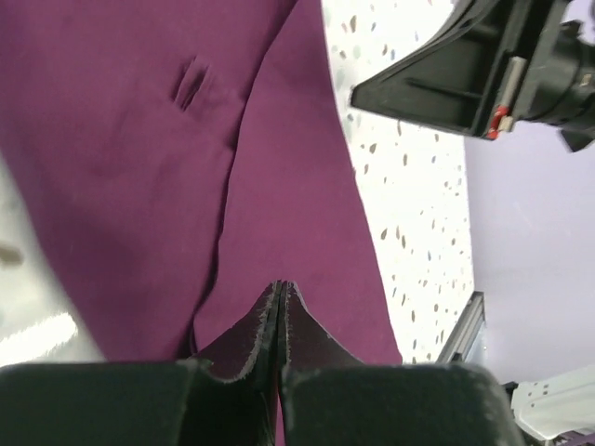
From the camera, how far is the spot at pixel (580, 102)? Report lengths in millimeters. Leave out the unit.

240

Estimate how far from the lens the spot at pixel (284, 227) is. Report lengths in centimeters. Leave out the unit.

26.4

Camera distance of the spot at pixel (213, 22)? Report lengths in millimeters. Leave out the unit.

242

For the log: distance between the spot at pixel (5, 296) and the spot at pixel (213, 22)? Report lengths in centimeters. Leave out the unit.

20.1

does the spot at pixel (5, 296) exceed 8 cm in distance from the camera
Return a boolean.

True

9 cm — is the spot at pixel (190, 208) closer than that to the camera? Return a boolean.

False

